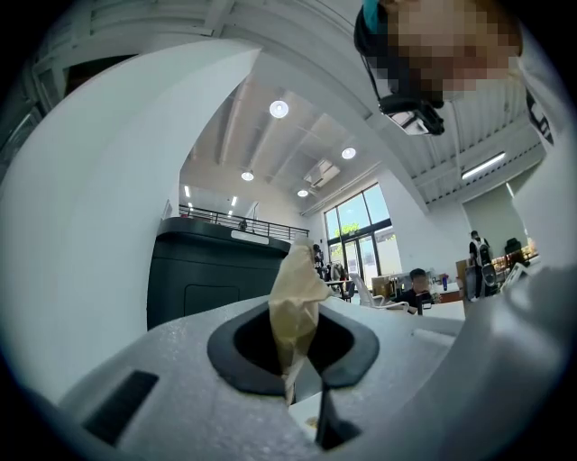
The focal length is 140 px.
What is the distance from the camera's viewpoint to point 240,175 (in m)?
5.734

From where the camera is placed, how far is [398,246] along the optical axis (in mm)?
3825

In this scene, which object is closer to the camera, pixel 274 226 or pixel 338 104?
pixel 338 104

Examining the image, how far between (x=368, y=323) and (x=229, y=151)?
20.842 ft

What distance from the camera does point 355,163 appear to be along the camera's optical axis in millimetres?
5139

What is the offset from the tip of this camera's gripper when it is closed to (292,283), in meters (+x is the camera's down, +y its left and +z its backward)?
(-0.016, 0.006, 0.024)

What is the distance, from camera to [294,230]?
22.898 feet

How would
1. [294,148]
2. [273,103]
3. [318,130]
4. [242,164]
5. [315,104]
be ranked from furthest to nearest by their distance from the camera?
1. [242,164]
2. [294,148]
3. [318,130]
4. [273,103]
5. [315,104]

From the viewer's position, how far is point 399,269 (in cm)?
381.6

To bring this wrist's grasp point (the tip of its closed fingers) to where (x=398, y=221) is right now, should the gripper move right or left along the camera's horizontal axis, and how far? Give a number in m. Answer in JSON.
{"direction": "right", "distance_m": 3.707}

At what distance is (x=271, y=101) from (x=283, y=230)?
5.282 m

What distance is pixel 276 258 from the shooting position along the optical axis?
21.18 inches

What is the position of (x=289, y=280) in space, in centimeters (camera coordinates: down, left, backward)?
(3.5, 0.0, -8.7)

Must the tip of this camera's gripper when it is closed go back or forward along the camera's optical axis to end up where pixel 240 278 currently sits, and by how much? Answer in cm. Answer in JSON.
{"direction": "forward", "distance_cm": 29.0}

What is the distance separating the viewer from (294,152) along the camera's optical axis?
5000mm

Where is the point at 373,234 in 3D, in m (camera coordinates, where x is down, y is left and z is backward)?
(0.273, -3.284, -4.827)

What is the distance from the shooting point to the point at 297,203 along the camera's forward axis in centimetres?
728.2

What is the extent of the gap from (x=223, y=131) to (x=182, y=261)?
226.19 inches

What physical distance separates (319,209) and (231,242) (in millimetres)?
6944

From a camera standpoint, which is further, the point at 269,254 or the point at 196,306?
the point at 269,254

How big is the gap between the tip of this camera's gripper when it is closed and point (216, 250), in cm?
34.2

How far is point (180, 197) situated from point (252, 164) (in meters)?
3.277

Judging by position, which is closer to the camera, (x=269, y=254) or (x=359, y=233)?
(x=269, y=254)

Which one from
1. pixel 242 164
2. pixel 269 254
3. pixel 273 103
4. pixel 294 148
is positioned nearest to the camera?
pixel 269 254

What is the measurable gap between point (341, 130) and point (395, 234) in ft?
13.575

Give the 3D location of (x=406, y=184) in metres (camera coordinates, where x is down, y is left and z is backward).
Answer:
(-0.856, -2.290, -2.130)

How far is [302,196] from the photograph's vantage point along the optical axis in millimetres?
7125
